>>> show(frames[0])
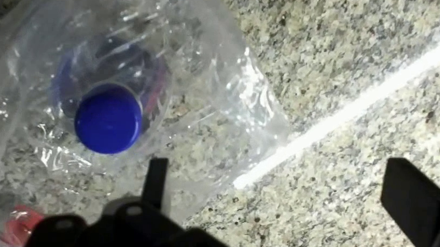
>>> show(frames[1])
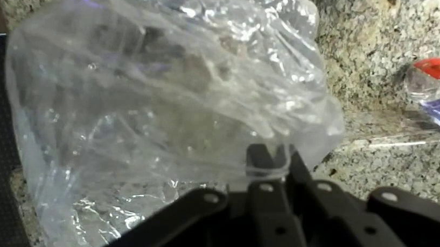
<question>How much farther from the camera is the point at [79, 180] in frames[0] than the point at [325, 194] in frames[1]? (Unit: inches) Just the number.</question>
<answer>9.5</answer>
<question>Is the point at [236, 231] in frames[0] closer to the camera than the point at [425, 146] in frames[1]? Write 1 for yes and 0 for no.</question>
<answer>1</answer>
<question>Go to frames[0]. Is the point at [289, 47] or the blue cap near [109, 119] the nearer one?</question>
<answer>blue cap near [109, 119]</answer>
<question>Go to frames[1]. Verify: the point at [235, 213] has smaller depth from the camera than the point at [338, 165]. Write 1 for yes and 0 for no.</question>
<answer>1</answer>
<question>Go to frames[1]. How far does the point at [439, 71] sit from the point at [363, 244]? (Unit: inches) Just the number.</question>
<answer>19.9</answer>
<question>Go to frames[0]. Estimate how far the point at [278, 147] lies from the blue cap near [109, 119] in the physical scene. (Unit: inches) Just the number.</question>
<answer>9.9</answer>
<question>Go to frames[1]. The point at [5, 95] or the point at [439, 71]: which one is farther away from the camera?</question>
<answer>point at [5, 95]</answer>
